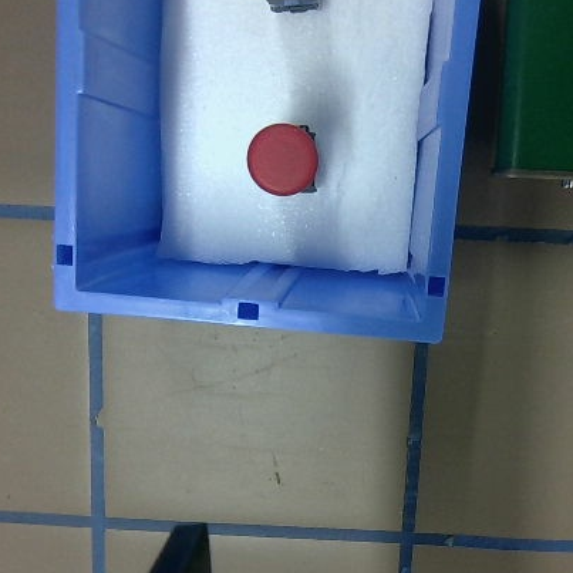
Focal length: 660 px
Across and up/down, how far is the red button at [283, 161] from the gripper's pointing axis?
5.2cm left, then 11.0cm up
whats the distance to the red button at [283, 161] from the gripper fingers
23.9cm
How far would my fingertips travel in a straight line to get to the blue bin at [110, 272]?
27.1cm
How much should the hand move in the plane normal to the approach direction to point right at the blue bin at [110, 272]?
15.2cm left, then 5.0cm up
